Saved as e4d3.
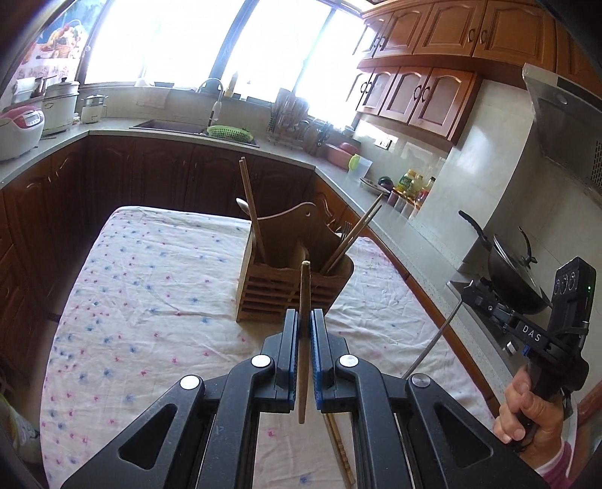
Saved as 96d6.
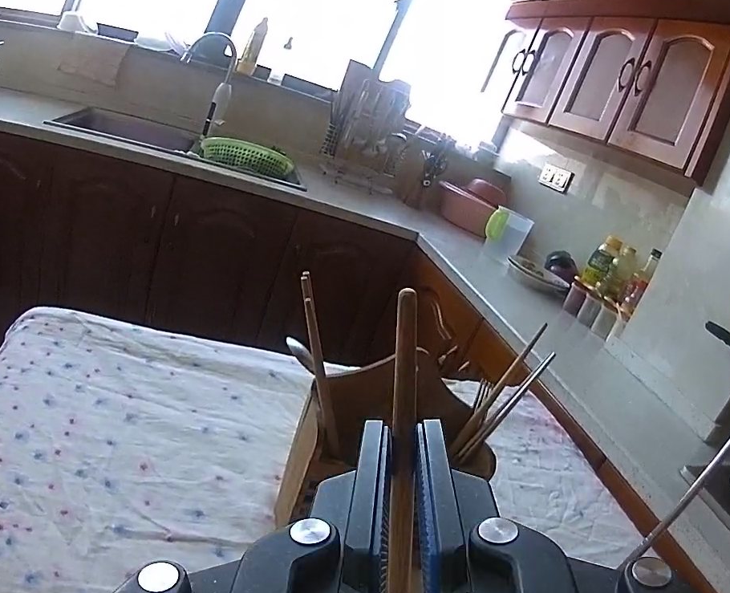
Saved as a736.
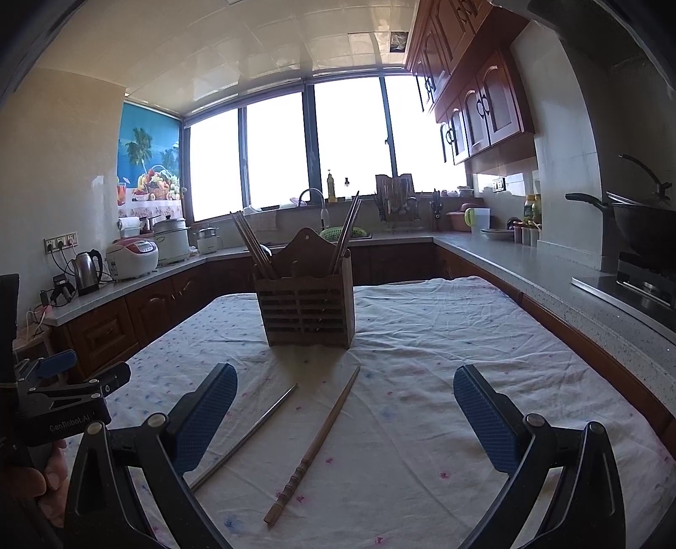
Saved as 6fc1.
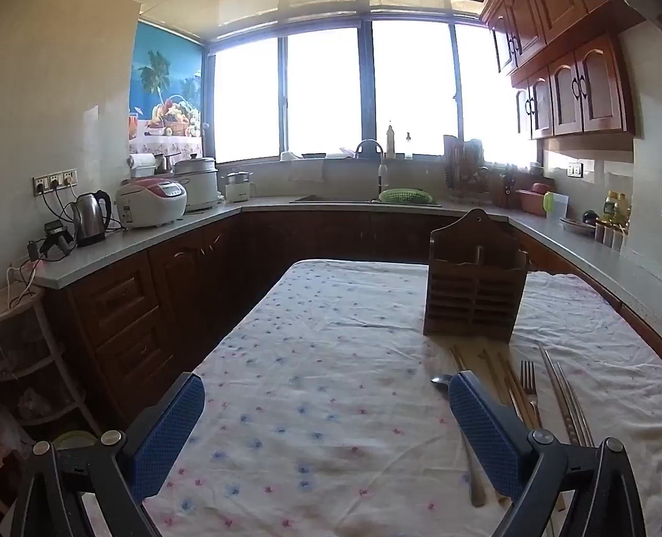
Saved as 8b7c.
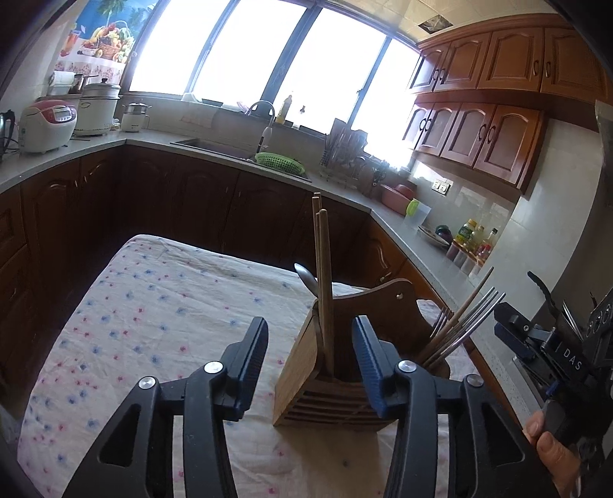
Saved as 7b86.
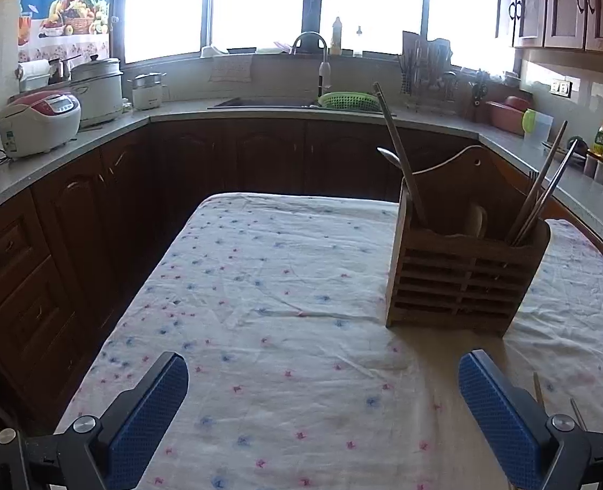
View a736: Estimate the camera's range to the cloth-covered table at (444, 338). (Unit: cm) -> 38.9 cm
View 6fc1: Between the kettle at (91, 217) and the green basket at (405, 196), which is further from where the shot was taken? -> the green basket
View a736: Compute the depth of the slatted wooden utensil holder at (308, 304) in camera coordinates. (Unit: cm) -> 39.1 cm
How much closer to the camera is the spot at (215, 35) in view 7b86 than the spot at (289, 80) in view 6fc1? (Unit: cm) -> 25.8 cm
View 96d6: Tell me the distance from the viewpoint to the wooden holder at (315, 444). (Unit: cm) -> 32.2 cm
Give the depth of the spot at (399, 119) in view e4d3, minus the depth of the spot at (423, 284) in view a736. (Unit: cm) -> 39.7 cm
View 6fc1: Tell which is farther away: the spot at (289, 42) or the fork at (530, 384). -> the spot at (289, 42)
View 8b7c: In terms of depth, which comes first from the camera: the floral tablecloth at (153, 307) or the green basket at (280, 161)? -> the floral tablecloth
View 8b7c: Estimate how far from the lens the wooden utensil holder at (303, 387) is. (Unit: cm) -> 16.8 cm
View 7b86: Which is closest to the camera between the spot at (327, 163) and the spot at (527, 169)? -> the spot at (527, 169)
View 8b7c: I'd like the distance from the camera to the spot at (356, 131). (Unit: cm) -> 137.3 cm
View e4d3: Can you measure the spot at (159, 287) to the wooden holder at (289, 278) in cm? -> 21.7 cm
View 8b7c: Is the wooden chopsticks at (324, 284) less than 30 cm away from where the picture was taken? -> yes
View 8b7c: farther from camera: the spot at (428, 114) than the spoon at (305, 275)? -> yes
